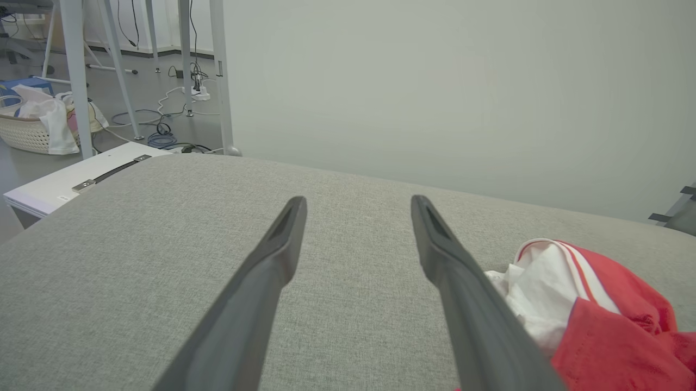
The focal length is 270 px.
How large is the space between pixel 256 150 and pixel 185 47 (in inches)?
38.65

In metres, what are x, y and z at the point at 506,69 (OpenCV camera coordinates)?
(0.324, -0.239, 0.530)

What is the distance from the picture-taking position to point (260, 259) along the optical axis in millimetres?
75

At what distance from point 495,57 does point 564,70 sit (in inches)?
5.69

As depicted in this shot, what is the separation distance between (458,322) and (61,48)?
2.867 meters

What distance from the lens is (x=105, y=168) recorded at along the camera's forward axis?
0.664 meters

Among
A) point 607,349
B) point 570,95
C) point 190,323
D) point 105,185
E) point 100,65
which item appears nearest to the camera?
point 607,349

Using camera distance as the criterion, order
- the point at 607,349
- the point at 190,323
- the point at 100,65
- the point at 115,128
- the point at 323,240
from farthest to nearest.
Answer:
the point at 100,65 → the point at 115,128 → the point at 323,240 → the point at 190,323 → the point at 607,349

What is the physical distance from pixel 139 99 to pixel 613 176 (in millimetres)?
2194

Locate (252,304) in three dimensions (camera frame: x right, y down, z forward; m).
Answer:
(-0.024, 0.030, 0.065)

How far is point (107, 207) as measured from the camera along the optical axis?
0.302m

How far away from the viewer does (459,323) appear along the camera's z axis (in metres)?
0.062

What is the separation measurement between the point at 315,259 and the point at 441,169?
49.5cm

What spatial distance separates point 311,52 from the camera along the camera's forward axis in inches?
21.96

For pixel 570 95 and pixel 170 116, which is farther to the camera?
pixel 170 116

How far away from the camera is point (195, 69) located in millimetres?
1858

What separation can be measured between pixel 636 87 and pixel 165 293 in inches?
33.80

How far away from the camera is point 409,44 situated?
528mm

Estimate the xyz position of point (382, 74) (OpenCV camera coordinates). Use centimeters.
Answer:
(7.5, -24.0, 56.3)

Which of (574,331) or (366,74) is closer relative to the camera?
(574,331)

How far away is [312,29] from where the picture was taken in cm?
53.3

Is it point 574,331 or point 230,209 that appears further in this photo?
point 230,209

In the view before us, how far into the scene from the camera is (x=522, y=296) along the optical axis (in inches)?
8.47
